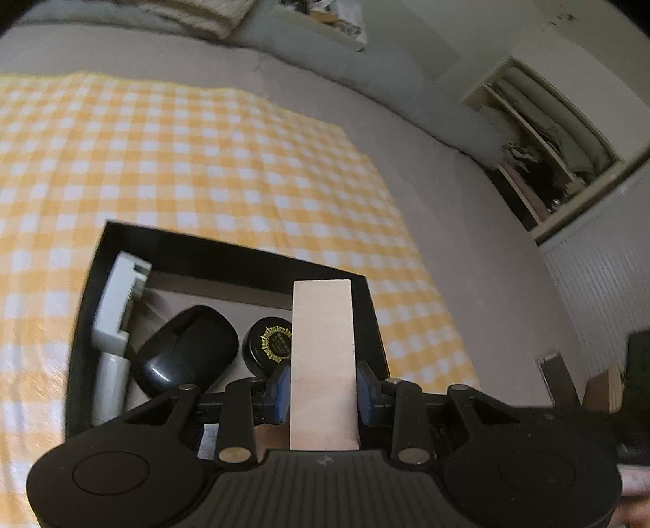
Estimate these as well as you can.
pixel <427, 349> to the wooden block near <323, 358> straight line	245 mm
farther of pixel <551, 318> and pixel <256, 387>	pixel <551, 318>
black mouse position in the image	<187, 349>
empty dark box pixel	not in the image
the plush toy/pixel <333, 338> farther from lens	not in frame
